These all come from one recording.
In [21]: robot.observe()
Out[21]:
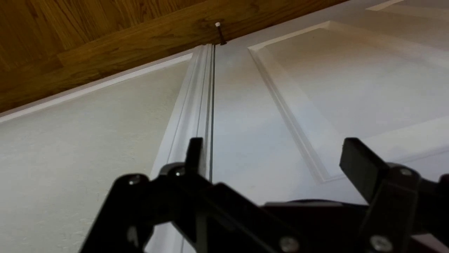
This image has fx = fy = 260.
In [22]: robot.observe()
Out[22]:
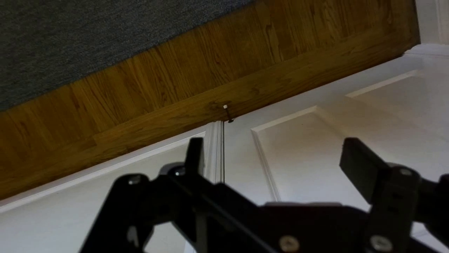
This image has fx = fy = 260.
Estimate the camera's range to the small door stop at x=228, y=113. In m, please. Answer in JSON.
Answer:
{"estimate_m": 1.142}
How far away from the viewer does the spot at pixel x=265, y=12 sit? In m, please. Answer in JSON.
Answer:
{"estimate_m": 1.039}
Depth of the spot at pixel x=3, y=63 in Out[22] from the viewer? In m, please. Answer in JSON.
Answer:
{"estimate_m": 1.065}
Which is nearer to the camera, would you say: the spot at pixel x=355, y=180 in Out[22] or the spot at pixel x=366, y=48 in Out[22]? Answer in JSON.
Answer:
{"estimate": "spot at pixel x=355, y=180 in Out[22]"}
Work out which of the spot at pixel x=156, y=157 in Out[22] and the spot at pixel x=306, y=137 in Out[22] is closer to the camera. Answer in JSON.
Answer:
{"estimate": "spot at pixel x=306, y=137 in Out[22]"}
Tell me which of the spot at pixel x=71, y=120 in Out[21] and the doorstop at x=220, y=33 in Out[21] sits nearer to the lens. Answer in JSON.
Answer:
{"estimate": "spot at pixel x=71, y=120 in Out[21]"}
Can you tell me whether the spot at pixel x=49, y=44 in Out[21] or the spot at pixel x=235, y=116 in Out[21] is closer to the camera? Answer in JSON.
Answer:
{"estimate": "spot at pixel x=235, y=116 in Out[21]"}
